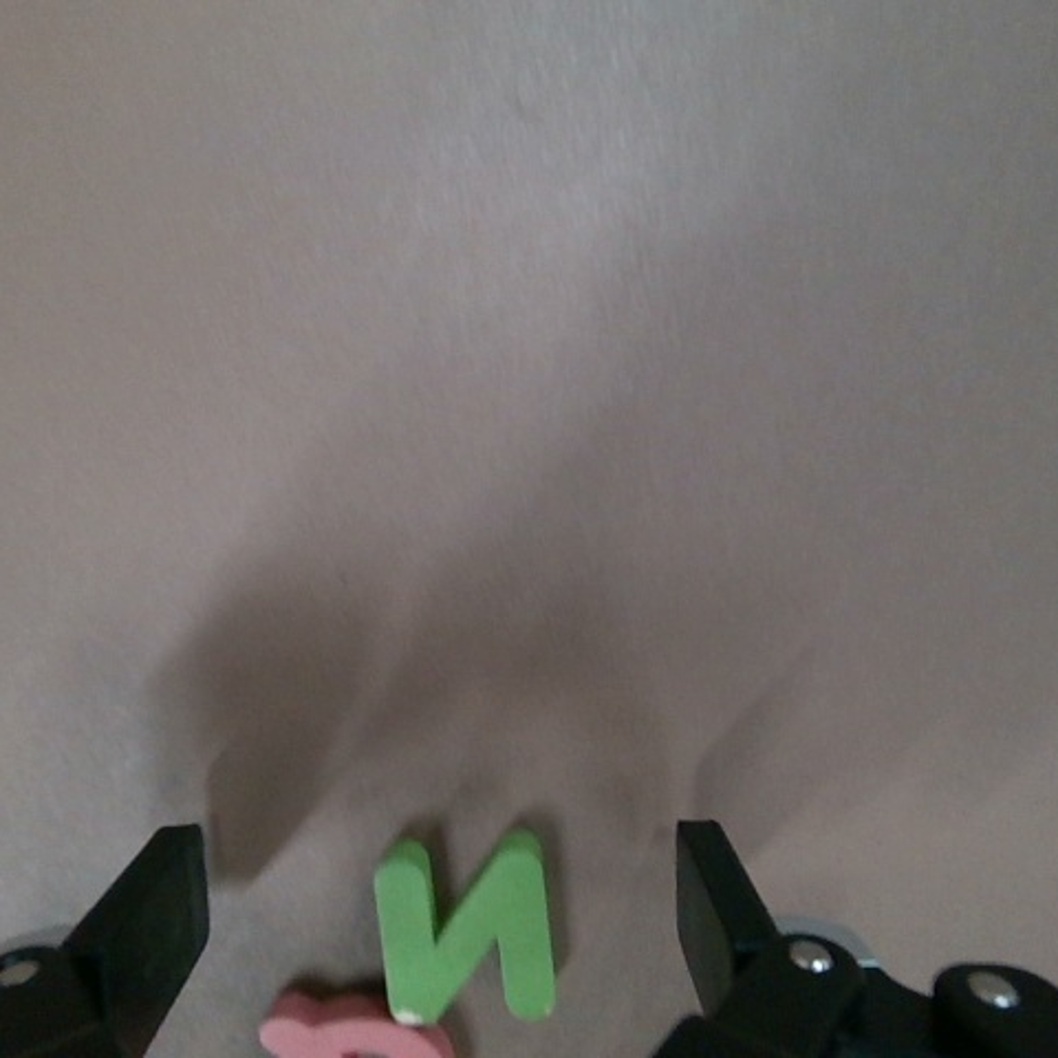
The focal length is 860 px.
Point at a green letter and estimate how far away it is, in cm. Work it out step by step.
Position in the image: (503, 913)
Edges: (381, 937), (548, 923)
Size in pixels = √((548 − 381)² + (937 − 923)²) = 168 px
Physical size ≈ 2.9 cm
Distance from the camera = focal length × physical size ÷ size in pixels = 860 × 2.9 ÷ 168 = 14.8 cm
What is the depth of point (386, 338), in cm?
14.6
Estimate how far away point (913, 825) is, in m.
0.15
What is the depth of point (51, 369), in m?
0.15
